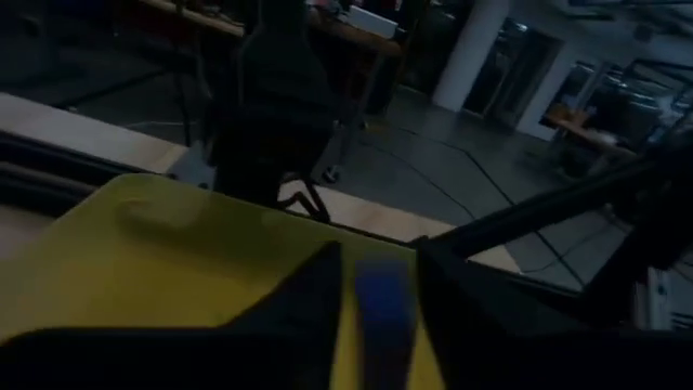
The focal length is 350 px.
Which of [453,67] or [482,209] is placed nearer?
[482,209]

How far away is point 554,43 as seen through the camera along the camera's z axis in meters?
4.746

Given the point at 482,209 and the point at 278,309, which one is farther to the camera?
the point at 482,209

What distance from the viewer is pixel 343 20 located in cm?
206.3

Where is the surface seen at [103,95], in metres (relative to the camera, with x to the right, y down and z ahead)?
(-1.713, -0.717, 2.422)

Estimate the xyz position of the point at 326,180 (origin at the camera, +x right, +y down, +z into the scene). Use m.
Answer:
(-0.162, -0.132, 2.538)

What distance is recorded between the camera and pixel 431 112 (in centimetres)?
527.3

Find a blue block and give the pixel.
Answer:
(381,309)

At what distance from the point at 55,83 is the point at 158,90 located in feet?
2.172

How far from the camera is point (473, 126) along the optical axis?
17.574ft

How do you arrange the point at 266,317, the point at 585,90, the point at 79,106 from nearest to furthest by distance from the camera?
the point at 266,317 → the point at 79,106 → the point at 585,90

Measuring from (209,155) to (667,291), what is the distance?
1.341ft

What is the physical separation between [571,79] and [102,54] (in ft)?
18.229

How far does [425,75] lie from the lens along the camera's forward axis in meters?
5.084

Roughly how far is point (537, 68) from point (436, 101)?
143.9 centimetres

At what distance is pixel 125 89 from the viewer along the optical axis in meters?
2.639

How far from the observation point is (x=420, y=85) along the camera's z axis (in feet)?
16.915

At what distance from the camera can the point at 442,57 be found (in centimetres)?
495.0
